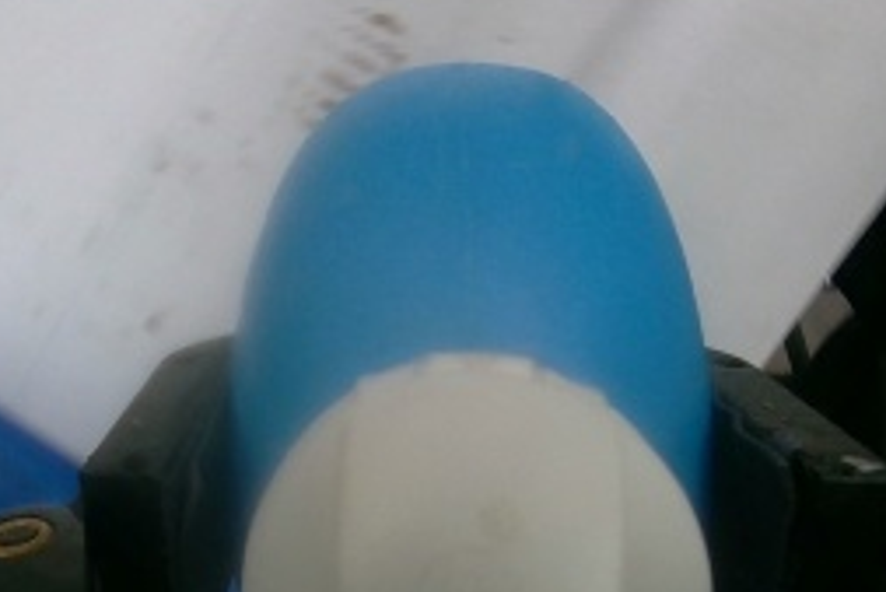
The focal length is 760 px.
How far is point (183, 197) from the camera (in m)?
0.366
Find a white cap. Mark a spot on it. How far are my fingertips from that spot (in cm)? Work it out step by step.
Where the fingertips would meet: pixel (436, 418), depth ≈ 11.4 cm
White cap: pixel (478, 576), depth ≈ 6.0 cm
Forward = object depth − fingertip depth = 6.0 − 11.4 = -5.4 cm
Right of the fingertips ≈ -0.1 cm
Down from the fingertips ≈ 0.9 cm
Distance = √(forward² + right² + down²) = √((-5.4)² + (-0.1)² + 0.9²) = 5.5 cm
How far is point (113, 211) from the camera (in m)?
0.369
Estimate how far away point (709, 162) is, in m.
0.354
